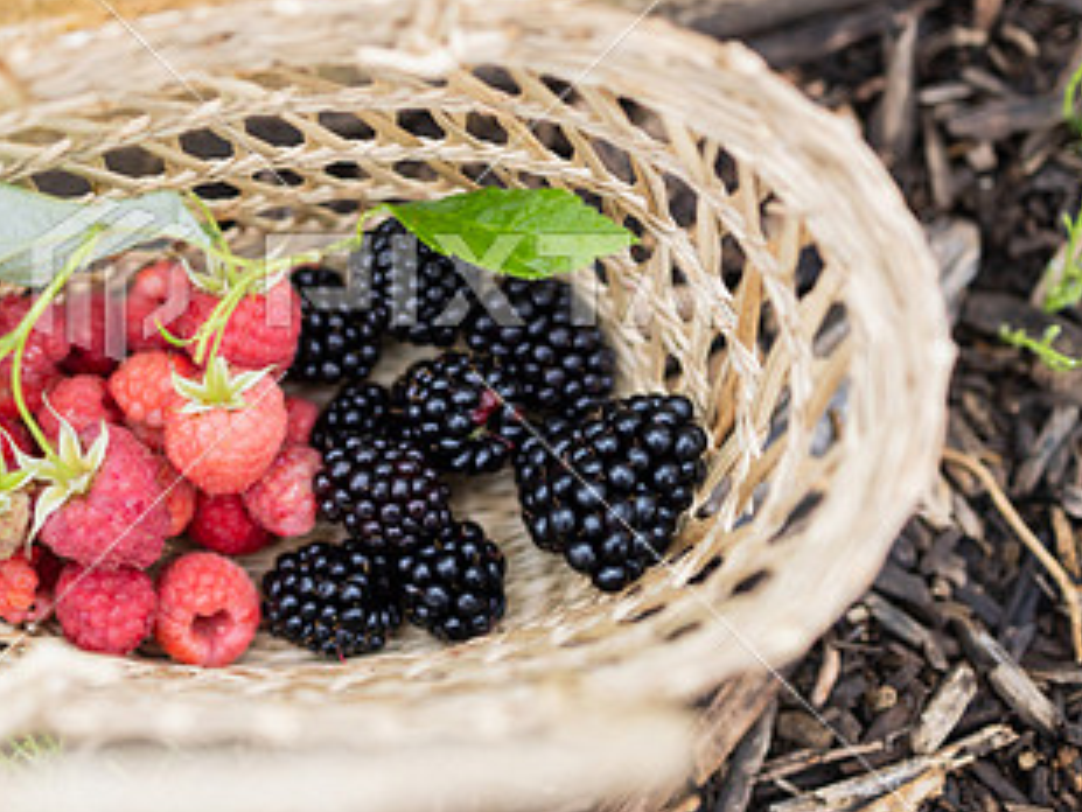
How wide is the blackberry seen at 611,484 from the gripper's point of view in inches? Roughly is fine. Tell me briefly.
Maybe 1 inch.
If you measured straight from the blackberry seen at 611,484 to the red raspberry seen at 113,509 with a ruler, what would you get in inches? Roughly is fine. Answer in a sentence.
It's about 3 inches.
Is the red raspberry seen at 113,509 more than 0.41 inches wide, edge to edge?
Yep
